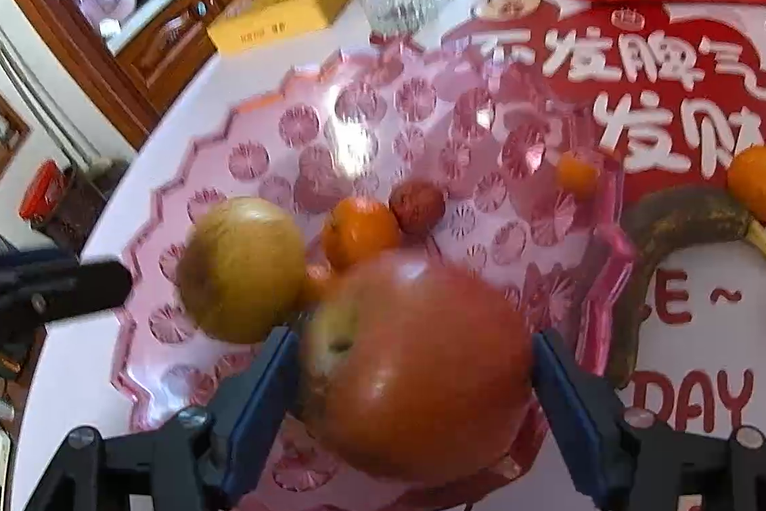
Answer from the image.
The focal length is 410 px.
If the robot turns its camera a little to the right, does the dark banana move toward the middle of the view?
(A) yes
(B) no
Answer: (A)
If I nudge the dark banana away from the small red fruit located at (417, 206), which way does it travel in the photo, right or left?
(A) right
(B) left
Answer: (A)
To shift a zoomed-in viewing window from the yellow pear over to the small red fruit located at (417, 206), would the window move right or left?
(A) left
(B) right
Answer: (B)
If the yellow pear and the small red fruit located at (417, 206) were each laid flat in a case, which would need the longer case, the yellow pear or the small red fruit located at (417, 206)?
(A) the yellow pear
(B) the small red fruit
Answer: (A)
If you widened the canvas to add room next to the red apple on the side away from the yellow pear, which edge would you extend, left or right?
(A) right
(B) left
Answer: (A)
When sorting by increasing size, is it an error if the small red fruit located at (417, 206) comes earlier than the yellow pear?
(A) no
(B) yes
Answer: (A)
